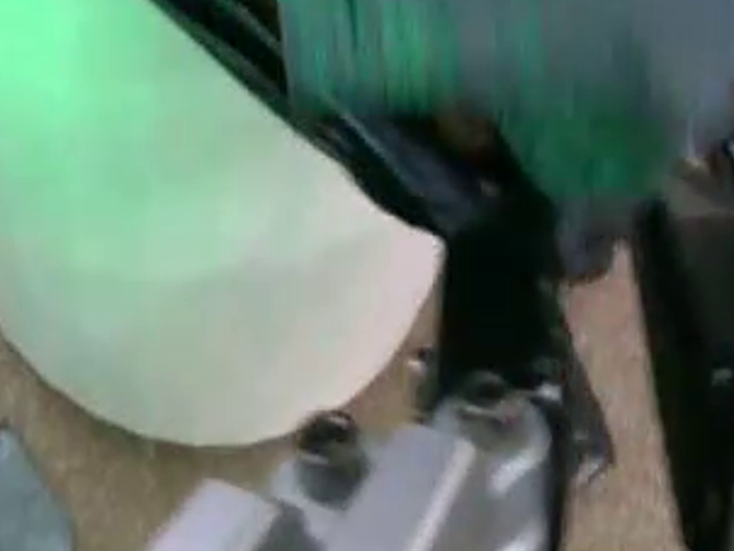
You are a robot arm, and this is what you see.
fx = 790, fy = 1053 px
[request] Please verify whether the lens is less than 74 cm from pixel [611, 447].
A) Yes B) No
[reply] A)
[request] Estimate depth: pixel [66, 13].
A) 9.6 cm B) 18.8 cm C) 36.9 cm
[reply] B)
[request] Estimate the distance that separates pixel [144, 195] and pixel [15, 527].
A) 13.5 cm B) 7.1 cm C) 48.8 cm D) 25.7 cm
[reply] A)
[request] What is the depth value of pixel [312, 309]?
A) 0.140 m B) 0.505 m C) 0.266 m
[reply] C)
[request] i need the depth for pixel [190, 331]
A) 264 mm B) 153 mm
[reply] A)
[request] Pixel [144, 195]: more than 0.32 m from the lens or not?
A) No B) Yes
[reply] A)
